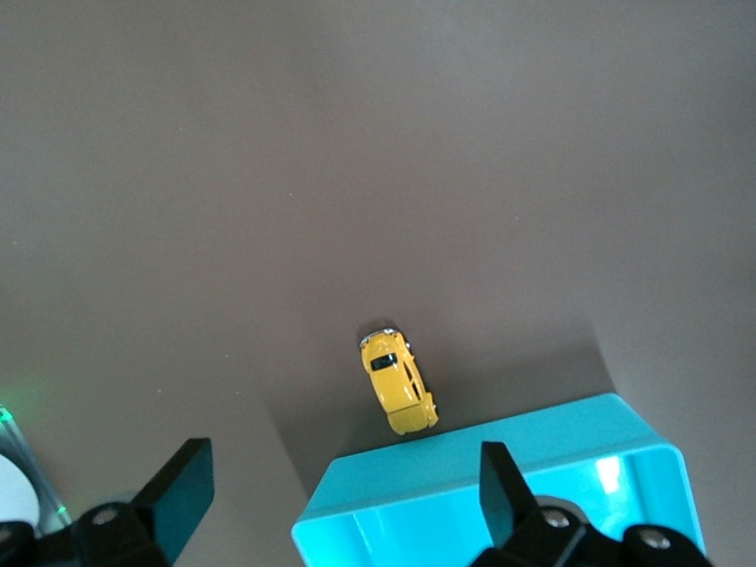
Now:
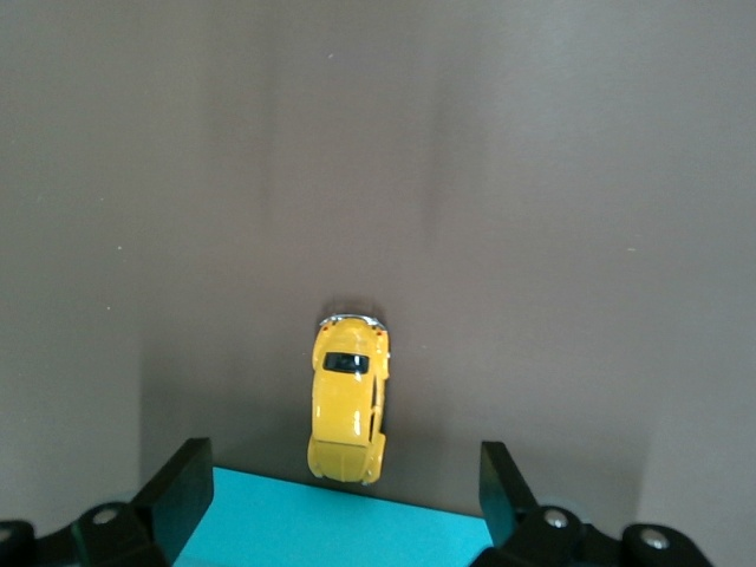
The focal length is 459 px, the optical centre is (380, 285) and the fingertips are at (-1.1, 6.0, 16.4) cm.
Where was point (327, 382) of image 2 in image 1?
[379, 377]
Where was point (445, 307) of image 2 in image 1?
[427, 302]
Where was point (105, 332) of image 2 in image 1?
[241, 406]
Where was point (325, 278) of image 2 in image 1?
[350, 318]
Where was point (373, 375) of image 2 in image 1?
[402, 361]
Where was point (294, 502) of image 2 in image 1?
[395, 456]
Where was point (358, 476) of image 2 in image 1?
[424, 423]
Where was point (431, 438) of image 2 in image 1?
[458, 381]
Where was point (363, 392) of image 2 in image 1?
[401, 374]
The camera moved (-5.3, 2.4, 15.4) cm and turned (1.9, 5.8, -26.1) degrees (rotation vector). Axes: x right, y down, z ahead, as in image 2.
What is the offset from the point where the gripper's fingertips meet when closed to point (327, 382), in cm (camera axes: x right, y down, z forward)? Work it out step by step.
In image 1: (379, 377)
Lens distortion: small
With the camera's turn undone = (379, 377) rotated by (-1.9, -5.8, 26.1) degrees = (289, 373)
Parallax in x = 289 - 327 = -38 px
Pixels from centre = 289 - 380 = -91 px
Depth = (focal length · move right - pixels from centre · move ahead) / parallax = (459 · (-5.3) - (-91) · 15.4) / (-38) = (-2432.7 - (-1401.4)) / (-38) = -1031.3 / (-38) = 27.1 cm
Right of the camera = (x - centre x) · depth / focal length = (327 - 380) · 27.1 / 459 = -3.1 cm
Down from the camera = (y - centre y) · depth / focal length = (382 - 285) · 27.1 / 459 = 5.7 cm
Offset = (right, down, depth) - fingertips = (-3.1, 5.7, 27.1) - (-1.1, 6.0, 16.4) = (-2.0, -0.3, 10.7) cm
Between the fingers? no
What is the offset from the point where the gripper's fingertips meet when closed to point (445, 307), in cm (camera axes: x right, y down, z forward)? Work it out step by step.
In image 1: (427, 302)
Lens distortion: small
With the camera's turn undone = (427, 302) rotated by (-1.9, -5.8, 26.1) degrees = (366, 325)
Parallax in x = 366 - 445 = -79 px
Pixels from centre = 366 - 380 = -14 px
Depth = (focal length · move right - pixels from centre · move ahead) / parallax = (459 · (-5.3) - (-14) · 15.4) / (-79) = (-2432.7 - (-215.6)) / (-79) = -2217.1 / (-79) = 28.1 cm
Right of the camera = (x - centre x) · depth / focal length = (445 - 380) · 28.1 / 459 = 4.0 cm
Down from the camera = (y - centre y) · depth / focal length = (307 - 285) · 28.1 / 459 = 1.3 cm
Offset = (right, down, depth) - fingertips = (4.0, 1.3, 28.1) - (-1.1, 6.0, 16.4) = (5.1, -4.7, 11.7) cm
Between the fingers? no
